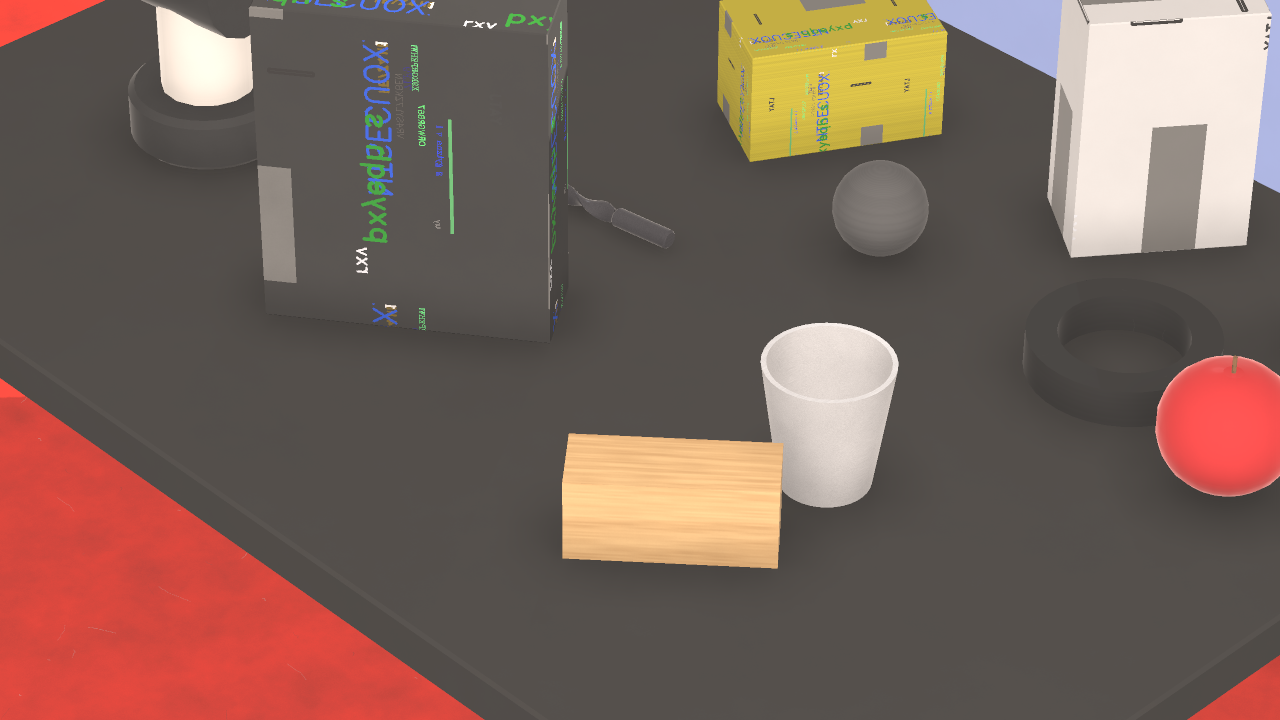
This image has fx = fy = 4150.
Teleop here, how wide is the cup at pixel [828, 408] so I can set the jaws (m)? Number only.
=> 0.06
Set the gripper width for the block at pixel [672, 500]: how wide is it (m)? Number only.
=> 0.07
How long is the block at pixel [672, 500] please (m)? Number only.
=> 0.12
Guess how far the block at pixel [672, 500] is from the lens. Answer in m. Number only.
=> 2.19
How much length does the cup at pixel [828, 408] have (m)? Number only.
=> 0.10
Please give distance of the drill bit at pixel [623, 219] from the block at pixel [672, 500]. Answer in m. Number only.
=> 0.32
